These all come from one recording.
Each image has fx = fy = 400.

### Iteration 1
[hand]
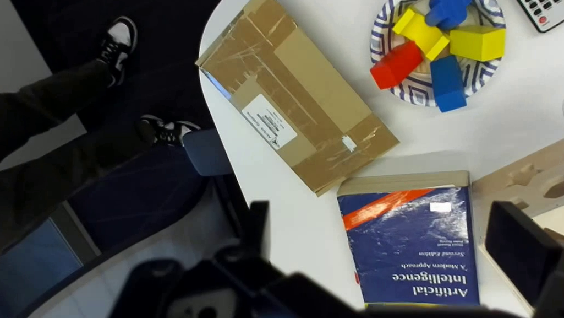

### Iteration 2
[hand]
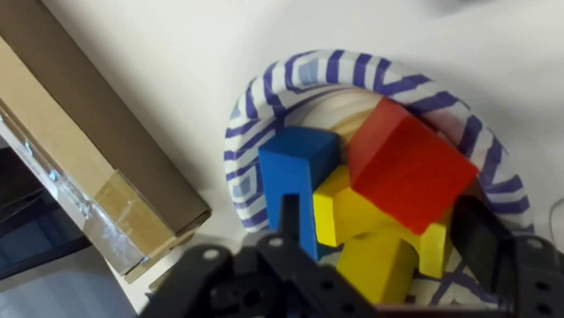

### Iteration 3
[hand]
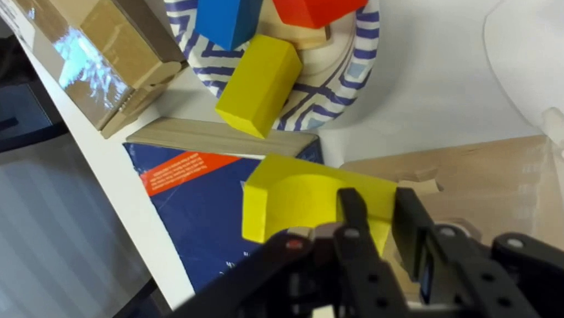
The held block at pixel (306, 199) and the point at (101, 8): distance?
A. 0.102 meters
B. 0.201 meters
B
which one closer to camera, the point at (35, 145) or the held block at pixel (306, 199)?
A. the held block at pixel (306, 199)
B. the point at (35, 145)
A
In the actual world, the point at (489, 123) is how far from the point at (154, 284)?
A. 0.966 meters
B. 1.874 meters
A
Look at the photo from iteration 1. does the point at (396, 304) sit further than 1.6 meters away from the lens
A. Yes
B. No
B
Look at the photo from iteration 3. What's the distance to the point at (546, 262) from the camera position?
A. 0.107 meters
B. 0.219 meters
A
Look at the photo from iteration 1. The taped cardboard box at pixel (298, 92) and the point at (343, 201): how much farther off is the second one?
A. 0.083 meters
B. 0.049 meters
A
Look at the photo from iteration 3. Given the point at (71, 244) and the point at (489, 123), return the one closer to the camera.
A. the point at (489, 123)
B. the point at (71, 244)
A
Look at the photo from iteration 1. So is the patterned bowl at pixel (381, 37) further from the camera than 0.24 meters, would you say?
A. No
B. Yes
B
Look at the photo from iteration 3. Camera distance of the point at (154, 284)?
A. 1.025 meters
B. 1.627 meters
A
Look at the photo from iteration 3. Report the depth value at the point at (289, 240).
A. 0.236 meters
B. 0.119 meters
B
